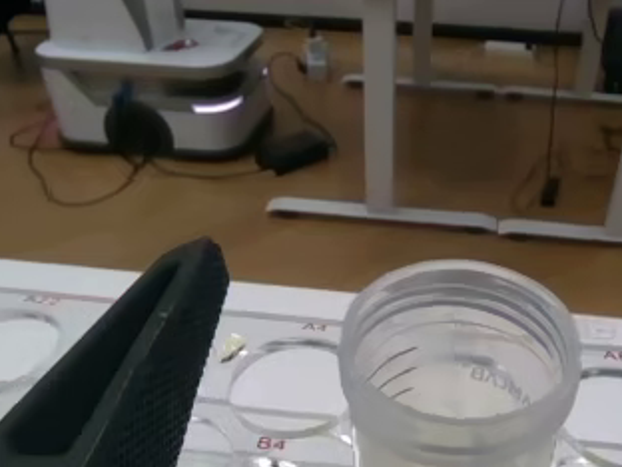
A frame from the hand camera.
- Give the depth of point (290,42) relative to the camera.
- 115.9 in
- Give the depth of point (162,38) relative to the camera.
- 78.6 in
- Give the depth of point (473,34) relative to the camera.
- 119.8 in
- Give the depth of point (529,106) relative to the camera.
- 89.3 in
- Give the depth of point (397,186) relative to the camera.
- 71.9 in
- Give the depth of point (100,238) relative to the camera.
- 66.4 in
